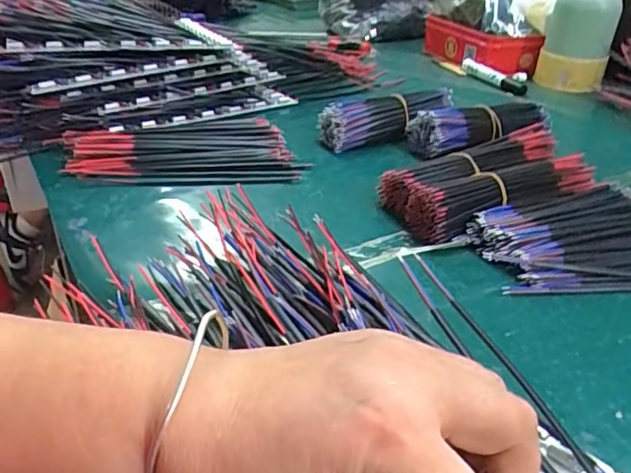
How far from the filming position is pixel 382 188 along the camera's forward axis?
48.6cm

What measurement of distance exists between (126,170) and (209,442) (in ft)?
1.24

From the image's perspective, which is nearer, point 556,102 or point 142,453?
point 142,453

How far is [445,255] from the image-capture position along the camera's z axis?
1.350 feet

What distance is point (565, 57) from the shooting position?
0.78 m

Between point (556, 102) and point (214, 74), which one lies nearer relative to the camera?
point (214, 74)

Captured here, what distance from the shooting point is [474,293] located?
0.37m

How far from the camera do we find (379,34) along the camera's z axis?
108.1cm

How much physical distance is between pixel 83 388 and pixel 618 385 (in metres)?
0.28

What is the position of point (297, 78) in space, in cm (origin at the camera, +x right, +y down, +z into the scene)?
(-2.4, -21.0, 73.7)

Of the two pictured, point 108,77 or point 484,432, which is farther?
point 108,77

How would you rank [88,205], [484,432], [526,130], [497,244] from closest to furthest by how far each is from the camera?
[484,432] < [497,244] < [88,205] < [526,130]

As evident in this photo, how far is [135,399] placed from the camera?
195 millimetres

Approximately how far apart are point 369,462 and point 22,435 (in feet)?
0.40

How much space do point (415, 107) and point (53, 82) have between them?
37.0 centimetres

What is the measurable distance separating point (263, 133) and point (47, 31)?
24.2 cm

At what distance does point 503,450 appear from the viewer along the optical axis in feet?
0.63

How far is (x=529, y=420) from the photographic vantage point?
19.5 cm

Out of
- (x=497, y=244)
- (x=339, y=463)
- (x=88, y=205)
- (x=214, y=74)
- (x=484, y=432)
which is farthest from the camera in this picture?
(x=214, y=74)

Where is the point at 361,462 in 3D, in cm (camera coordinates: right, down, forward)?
(1.4, 6.9, 16.9)

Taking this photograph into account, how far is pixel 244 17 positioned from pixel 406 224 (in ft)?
3.62

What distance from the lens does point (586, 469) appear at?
0.25 metres

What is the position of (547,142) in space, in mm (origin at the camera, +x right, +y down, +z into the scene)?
(229, -93, 544)
